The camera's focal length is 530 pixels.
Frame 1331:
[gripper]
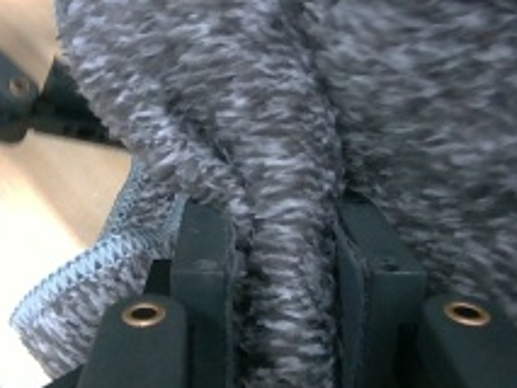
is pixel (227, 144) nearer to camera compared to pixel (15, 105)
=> yes
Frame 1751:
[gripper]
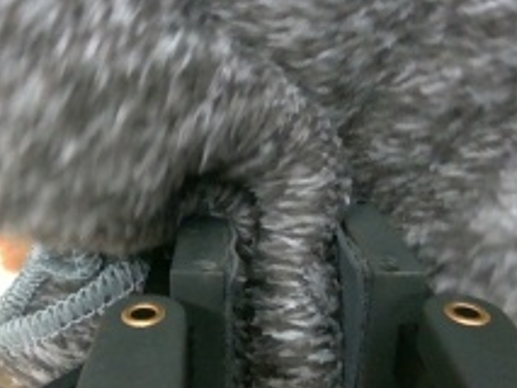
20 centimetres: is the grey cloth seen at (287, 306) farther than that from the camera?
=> no
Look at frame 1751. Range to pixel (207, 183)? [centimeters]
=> approx. 9.0 centimetres
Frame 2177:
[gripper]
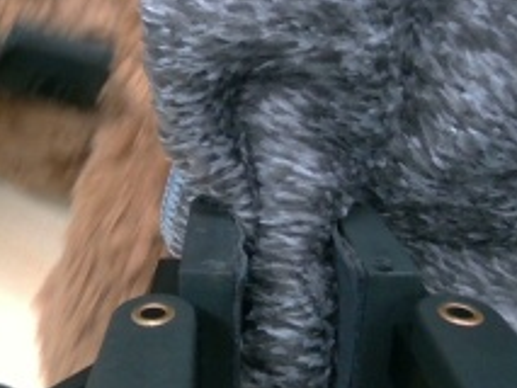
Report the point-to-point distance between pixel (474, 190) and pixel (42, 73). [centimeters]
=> approx. 12.8 centimetres
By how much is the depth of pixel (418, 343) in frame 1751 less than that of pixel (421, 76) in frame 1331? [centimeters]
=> 2.0 centimetres
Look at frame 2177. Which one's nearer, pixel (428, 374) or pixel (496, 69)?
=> pixel (428, 374)
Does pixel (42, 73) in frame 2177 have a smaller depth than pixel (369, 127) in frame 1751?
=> no
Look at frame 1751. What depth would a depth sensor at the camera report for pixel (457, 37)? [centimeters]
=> approx. 9.2 centimetres
